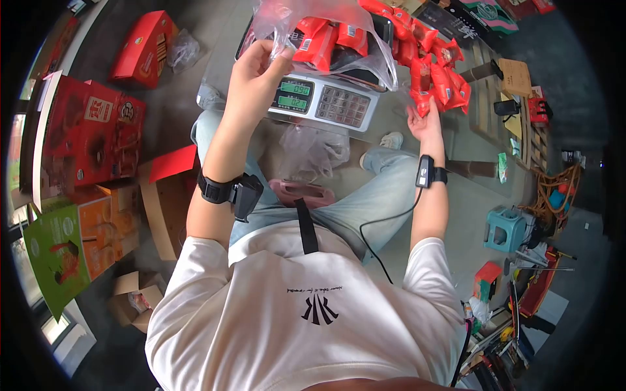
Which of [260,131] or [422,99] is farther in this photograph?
[260,131]

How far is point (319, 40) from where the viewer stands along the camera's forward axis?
0.32m

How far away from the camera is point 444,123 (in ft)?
3.34

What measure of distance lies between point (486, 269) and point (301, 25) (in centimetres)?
227.8

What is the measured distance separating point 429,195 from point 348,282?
25.2 centimetres

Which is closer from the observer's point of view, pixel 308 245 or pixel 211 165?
pixel 211 165

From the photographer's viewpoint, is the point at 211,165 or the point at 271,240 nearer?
the point at 211,165

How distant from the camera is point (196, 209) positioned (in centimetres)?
28.6

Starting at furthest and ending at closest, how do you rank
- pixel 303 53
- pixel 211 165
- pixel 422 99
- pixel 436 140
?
pixel 422 99, pixel 436 140, pixel 303 53, pixel 211 165

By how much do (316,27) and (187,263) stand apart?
0.48 metres

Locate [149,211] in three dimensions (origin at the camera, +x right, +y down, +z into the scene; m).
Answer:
(-0.664, 0.084, 0.617)

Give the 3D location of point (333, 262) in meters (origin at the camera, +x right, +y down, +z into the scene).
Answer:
(0.040, 0.132, 0.349)

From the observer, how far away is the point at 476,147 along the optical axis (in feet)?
3.25

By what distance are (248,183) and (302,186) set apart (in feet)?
1.97

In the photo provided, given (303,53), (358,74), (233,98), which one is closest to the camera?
(233,98)

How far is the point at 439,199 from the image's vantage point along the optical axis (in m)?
0.37

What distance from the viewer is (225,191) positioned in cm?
27.0

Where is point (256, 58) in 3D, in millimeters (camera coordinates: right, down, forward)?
(-67, -159, 197)

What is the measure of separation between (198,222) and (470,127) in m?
1.55

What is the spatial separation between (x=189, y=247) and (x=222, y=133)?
18.4 cm

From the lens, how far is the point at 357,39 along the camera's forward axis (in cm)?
32.4

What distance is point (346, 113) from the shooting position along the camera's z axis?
444 mm

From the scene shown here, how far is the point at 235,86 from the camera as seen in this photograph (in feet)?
0.66
